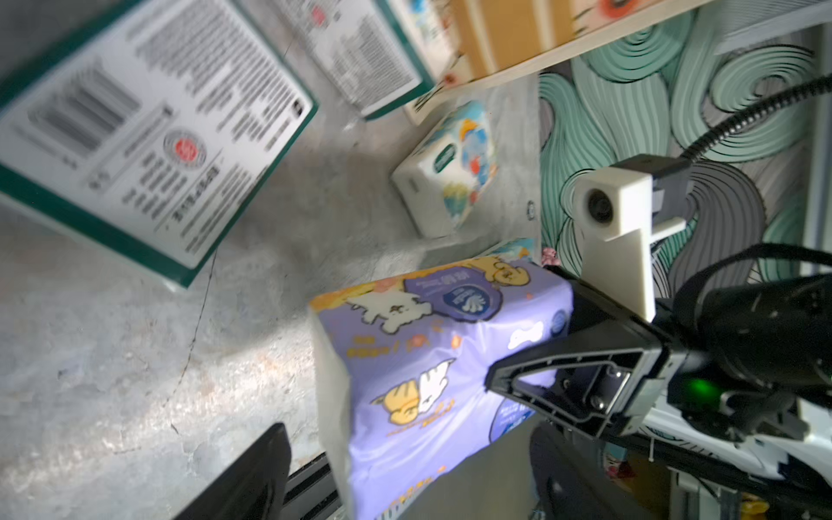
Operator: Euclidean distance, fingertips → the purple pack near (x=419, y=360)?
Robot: 1.1 inches.
